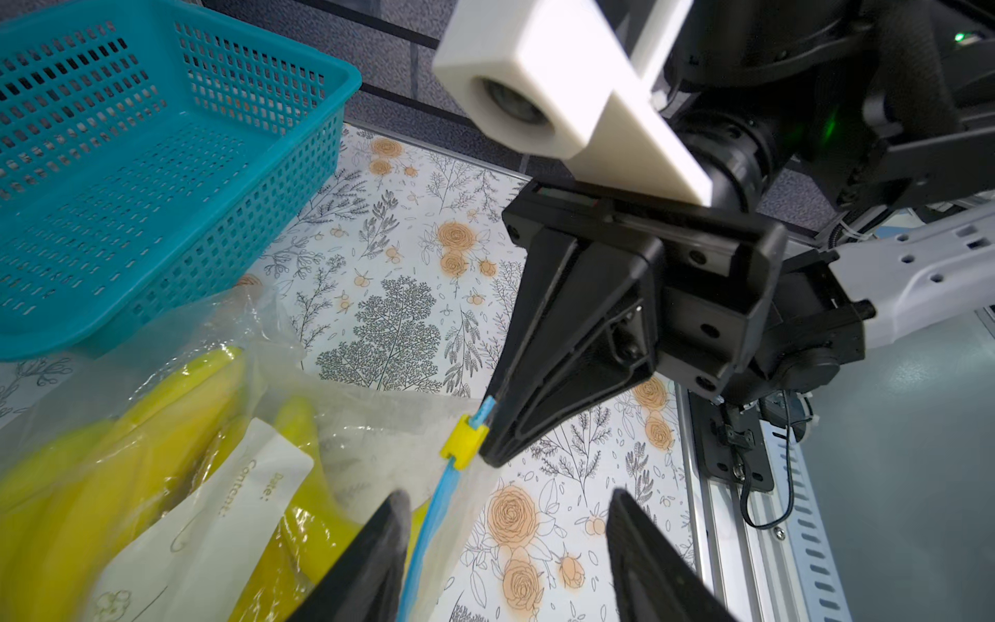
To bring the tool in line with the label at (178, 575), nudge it left.
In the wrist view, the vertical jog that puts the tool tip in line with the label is 8.2 centimeters down.
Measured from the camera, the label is 15.6 centimeters away.
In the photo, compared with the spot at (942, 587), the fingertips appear higher.
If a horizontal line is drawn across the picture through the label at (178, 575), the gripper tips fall above it.
